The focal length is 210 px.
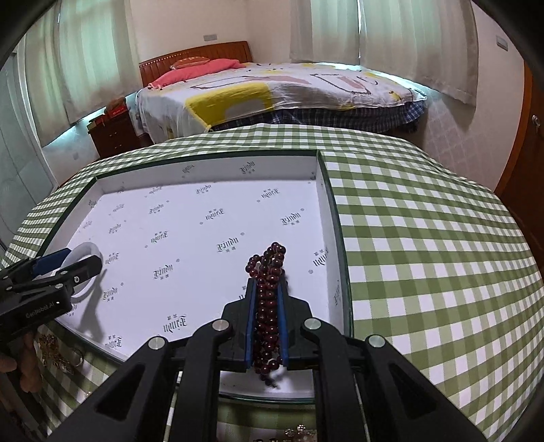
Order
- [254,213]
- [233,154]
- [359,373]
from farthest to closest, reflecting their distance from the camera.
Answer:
[233,154] > [254,213] > [359,373]

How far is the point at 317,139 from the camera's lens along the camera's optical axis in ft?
1.131

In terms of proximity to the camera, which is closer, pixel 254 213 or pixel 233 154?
pixel 254 213

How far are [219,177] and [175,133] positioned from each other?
1.349ft

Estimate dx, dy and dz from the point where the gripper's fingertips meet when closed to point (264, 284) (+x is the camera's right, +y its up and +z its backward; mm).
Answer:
(-2, 7, 12)

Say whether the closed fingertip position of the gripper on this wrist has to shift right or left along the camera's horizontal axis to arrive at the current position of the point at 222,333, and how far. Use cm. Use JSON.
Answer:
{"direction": "left", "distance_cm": 1.8}

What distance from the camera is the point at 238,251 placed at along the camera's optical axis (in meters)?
0.163

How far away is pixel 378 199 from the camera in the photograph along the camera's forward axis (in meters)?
0.196

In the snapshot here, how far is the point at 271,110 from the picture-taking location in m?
0.469

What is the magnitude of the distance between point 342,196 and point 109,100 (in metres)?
2.470

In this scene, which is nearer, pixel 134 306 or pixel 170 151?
pixel 134 306

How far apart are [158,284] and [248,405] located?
111 millimetres

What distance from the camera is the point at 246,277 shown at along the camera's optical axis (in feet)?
0.482

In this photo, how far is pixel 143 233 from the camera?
188 millimetres

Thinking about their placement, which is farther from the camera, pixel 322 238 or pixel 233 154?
pixel 233 154

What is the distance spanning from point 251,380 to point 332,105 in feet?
2.375

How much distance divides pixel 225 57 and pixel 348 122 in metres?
2.228

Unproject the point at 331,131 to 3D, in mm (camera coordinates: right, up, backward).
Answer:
(133, 204, -366)

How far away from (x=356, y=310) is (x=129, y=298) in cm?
17.3

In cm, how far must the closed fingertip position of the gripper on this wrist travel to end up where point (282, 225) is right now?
6.7

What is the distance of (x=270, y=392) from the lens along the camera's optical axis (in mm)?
93

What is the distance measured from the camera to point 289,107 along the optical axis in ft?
1.601

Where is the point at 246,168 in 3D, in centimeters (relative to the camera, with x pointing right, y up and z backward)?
(-2.1, 7.1, -22.1)

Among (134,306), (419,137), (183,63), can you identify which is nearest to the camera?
(134,306)

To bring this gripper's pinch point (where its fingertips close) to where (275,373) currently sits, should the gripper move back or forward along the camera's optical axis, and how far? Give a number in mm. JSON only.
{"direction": "back", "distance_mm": 29}

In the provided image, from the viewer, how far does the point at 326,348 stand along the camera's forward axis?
0.063m

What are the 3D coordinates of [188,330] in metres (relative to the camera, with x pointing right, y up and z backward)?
(-0.051, -0.065, -0.122)
